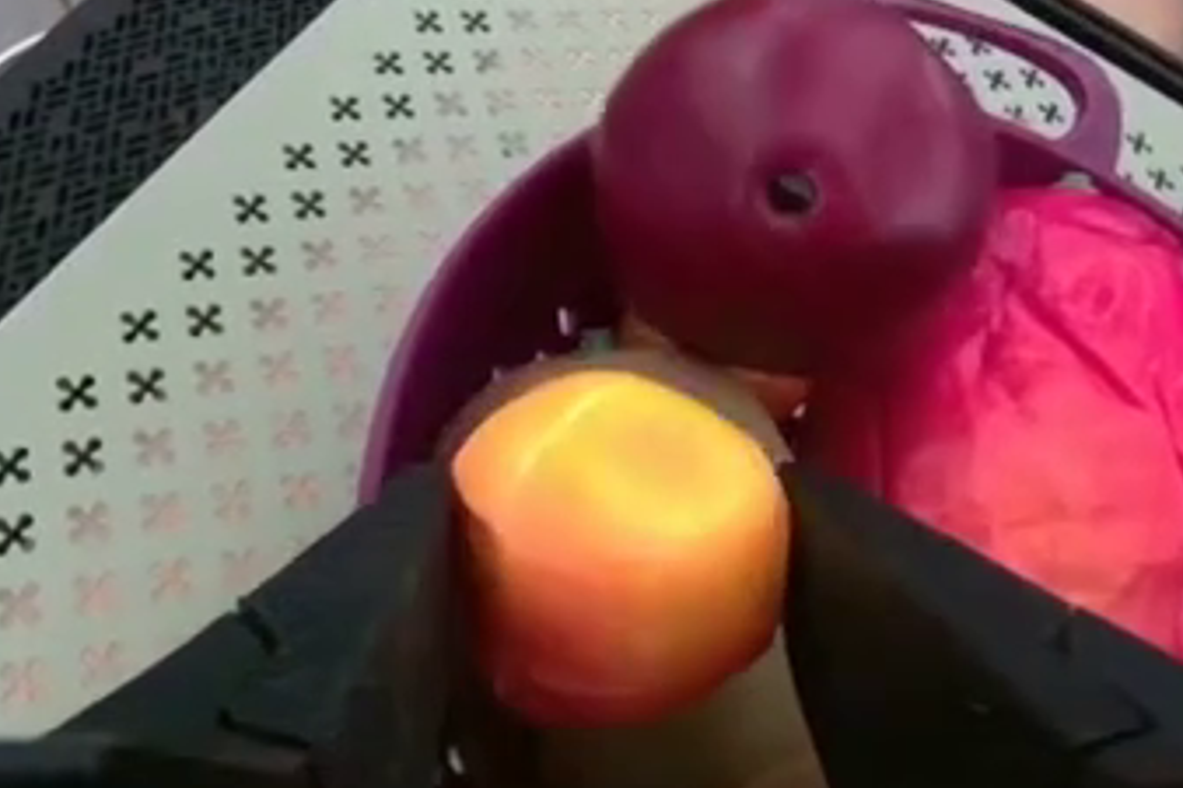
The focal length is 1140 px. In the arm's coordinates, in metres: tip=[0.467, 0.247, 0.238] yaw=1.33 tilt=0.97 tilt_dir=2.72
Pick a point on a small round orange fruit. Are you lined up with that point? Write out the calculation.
Small round orange fruit: pixel (614, 481)
Spot straight below the gripper: (607, 503)
Error right in the image ≈ -0.006 m
Error up in the image ≈ -0.007 m
Image right, in the arm's axes = (cos(yaw), sin(yaw)) = (cos(1.33), sin(1.33)) = (0.238, 0.971)
Image up, in the arm's axes = (-sin(yaw), cos(yaw)) = (-0.971, 0.238)
Move = error right × image right + error up × image up = -0.006 × (0.238, 0.971) + (-0.007) × (-0.971, 0.238) = (0.005, -0.007) m
New position = tip + move = (0.467, 0.247) + (0.005, -0.007) = (0.472, 0.240) m
Distance to move = √(0.005² + (-0.007)²) = 0.009 m
Lined up (within 0.02 m)? 0.009 < 0.02, so yes
